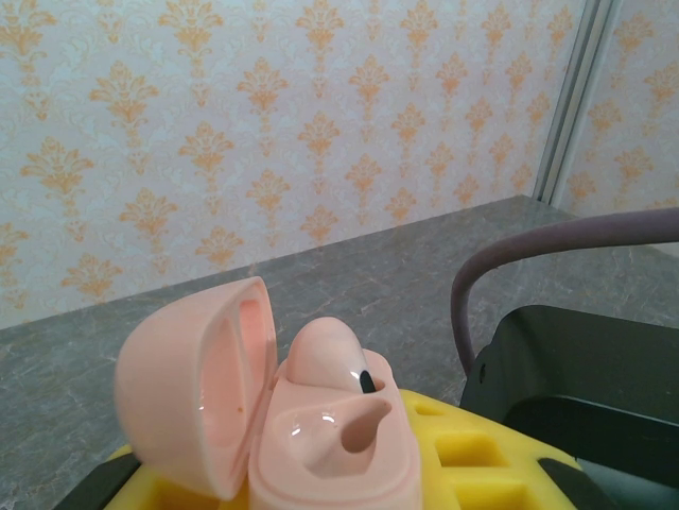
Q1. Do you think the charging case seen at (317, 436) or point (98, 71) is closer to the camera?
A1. charging case seen at (317, 436)

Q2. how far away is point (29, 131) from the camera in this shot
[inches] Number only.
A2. 14.8

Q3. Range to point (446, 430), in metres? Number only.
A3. 0.069

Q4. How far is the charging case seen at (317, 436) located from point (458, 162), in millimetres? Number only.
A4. 667

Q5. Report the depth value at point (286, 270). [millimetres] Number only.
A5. 546

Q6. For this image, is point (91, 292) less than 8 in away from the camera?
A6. no

